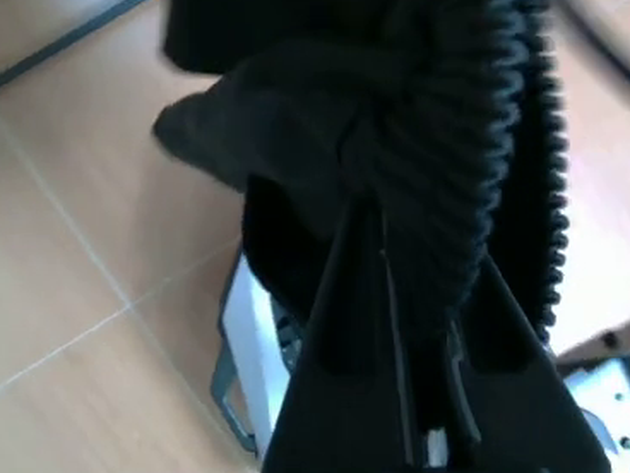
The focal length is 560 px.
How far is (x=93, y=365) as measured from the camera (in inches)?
47.58

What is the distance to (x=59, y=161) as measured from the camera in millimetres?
1151

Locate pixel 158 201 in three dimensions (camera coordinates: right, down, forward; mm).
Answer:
(-319, -73, 1182)

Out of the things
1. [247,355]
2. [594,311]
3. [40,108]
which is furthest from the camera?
[594,311]

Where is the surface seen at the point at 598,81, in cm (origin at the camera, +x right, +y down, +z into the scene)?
(66.6, -36.6, 126.3)

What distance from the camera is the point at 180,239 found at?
1.196m

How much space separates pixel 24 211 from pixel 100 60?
1.095ft

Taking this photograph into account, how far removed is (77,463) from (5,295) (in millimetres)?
384

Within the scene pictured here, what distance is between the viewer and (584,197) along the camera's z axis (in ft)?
4.291

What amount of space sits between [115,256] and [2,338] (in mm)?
275

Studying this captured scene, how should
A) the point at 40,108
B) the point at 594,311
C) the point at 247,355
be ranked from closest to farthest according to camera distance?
the point at 247,355
the point at 40,108
the point at 594,311

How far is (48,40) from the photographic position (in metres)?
1.119

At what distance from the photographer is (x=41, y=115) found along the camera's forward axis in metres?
1.137

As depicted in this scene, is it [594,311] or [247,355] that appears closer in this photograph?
[247,355]

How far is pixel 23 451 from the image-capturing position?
47.68 inches

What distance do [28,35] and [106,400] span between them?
29.45 inches

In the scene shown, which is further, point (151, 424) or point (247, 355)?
point (151, 424)

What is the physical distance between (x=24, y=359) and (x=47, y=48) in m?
0.620

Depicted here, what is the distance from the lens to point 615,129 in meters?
1.295

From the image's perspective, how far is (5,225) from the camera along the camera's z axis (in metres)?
1.155

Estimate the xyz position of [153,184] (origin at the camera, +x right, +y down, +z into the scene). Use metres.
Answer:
(-0.328, -0.108, 1.176)

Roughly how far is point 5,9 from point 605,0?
1266 mm

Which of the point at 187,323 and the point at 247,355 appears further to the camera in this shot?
the point at 187,323
